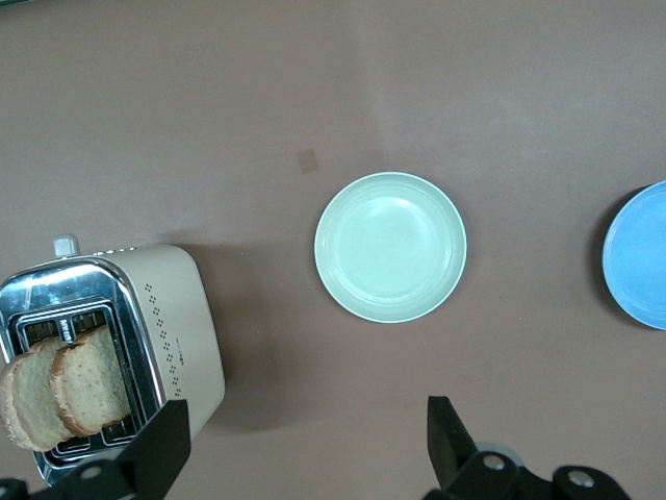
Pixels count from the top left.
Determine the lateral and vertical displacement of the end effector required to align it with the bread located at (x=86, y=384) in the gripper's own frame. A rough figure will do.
23 cm to the left; 8 cm down

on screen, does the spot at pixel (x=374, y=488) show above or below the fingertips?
below

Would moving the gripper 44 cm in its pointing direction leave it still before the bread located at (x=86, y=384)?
no

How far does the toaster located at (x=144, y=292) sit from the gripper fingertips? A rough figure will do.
about 32 cm

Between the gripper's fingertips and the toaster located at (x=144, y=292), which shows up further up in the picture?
the toaster located at (x=144, y=292)

